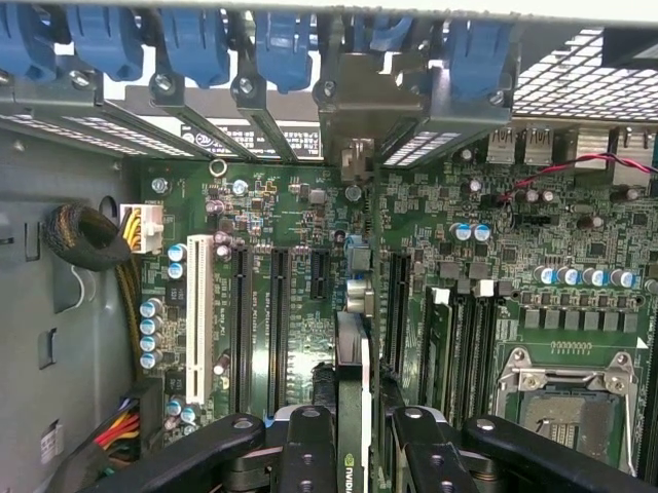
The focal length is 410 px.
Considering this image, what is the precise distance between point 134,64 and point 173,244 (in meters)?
0.131

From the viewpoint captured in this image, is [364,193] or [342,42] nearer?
[342,42]

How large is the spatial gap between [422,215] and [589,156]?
0.078 metres

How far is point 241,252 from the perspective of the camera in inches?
8.21

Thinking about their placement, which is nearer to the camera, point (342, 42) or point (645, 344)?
point (342, 42)

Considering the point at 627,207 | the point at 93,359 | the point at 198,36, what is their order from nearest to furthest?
the point at 198,36
the point at 93,359
the point at 627,207

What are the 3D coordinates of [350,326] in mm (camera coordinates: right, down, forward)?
(8, 28, 150)

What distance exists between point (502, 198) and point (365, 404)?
0.117 meters

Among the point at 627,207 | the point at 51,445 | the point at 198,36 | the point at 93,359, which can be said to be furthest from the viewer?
the point at 627,207

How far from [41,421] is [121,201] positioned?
103 millimetres

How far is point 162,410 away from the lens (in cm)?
21.3

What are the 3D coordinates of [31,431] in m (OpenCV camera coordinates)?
(-0.111, 0.068, 0.150)

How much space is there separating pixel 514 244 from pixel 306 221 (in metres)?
0.109

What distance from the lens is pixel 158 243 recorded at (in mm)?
205

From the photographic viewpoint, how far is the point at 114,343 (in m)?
0.203

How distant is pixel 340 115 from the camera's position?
0.107 metres

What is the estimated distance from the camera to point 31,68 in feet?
0.299

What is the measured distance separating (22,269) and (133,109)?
0.076 meters

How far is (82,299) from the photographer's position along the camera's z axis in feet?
0.558

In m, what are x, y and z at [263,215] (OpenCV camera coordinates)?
(-0.033, -0.019, 0.210)

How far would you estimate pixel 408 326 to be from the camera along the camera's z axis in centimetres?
21.4

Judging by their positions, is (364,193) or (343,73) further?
(364,193)

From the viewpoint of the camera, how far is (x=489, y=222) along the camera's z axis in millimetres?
209
